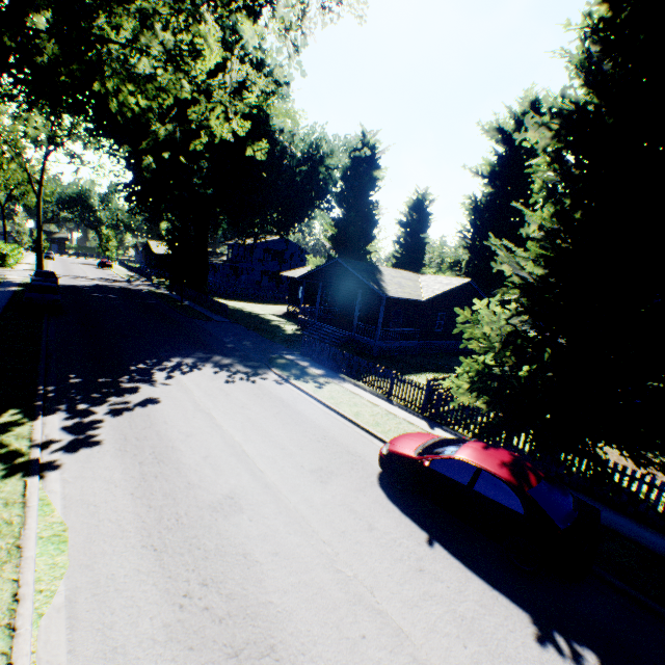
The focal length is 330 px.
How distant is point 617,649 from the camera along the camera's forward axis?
539 centimetres

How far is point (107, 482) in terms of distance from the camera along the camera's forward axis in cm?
738

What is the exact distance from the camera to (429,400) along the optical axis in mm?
14414

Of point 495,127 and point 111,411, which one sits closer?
point 111,411

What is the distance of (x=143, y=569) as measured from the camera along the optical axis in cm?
551

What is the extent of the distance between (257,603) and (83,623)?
7.75ft

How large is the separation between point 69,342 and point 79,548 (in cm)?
1444

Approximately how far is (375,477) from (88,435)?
7886 mm

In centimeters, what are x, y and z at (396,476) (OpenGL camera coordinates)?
(168, -379, -877)

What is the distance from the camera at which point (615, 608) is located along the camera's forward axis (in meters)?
6.17

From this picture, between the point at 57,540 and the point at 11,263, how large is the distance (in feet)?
173

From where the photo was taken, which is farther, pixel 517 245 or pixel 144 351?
pixel 517 245

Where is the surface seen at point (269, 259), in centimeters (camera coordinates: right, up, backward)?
(-1013, 1180, -5356)

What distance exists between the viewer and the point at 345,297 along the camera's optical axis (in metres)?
33.9

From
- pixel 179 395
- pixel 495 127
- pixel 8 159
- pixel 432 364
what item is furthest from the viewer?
pixel 8 159

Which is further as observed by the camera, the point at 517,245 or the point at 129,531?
the point at 517,245

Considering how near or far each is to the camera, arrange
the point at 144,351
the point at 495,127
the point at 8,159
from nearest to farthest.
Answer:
the point at 144,351
the point at 495,127
the point at 8,159

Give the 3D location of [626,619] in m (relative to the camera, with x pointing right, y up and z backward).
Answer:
(5.27, -5.15, -5.96)

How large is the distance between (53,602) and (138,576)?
1070 mm

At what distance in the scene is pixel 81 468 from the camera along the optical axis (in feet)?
25.3

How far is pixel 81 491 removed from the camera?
6996mm

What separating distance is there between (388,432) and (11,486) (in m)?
9.84

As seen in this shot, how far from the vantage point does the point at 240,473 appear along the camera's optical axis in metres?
8.40
